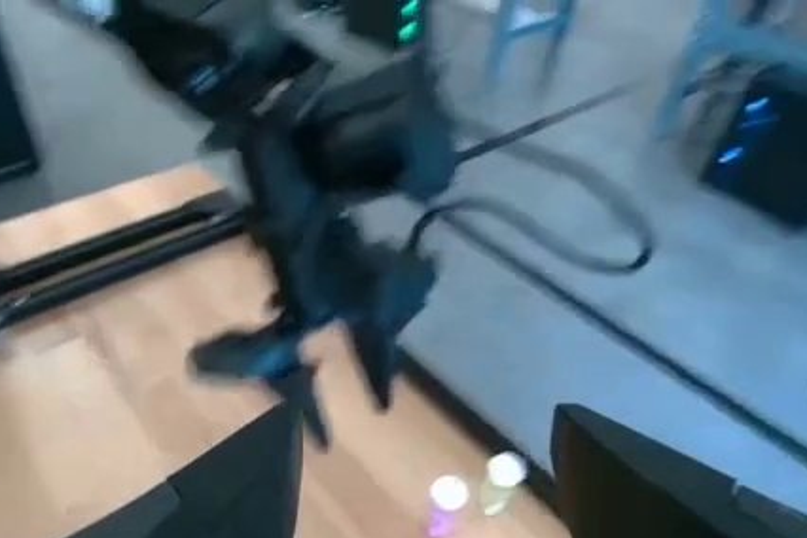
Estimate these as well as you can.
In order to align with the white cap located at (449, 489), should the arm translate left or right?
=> Right
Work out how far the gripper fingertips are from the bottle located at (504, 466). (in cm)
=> 42.3 cm
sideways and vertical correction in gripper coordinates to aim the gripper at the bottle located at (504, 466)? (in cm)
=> 10.9 cm right, 22.5 cm down
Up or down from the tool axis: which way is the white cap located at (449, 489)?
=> Down
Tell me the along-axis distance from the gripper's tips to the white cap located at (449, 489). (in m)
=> 0.319 m
